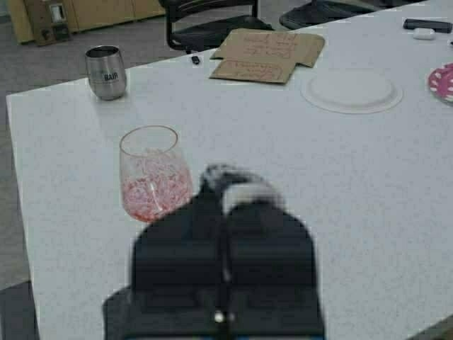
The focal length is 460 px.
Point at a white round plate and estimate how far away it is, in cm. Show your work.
Position in the image: (345, 91)
Edge pixels: (301, 91), (402, 91)
Span in the image = 402 - 301 = 101 px
True span: about 20.9 cm
Distance = focal length * true span / span in the image = 460 * 20.9 / 101 = 95.2 cm
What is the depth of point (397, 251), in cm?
59.2
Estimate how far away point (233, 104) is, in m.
0.937
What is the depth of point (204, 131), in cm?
85.8
